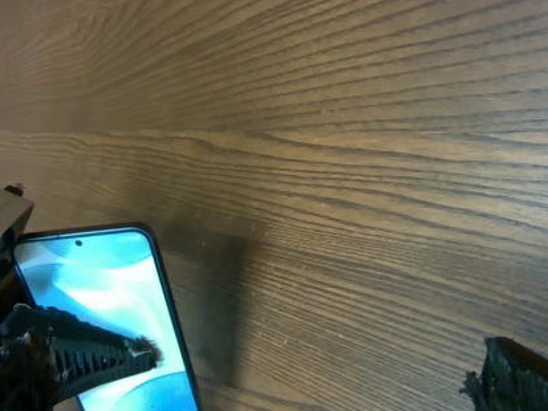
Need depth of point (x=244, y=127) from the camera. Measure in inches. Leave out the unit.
11.8
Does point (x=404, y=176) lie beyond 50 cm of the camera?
nope
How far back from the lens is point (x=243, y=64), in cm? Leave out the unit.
30.2
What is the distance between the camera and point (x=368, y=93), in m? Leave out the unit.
0.238
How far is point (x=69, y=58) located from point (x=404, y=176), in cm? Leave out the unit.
41.7
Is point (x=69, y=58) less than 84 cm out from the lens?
yep
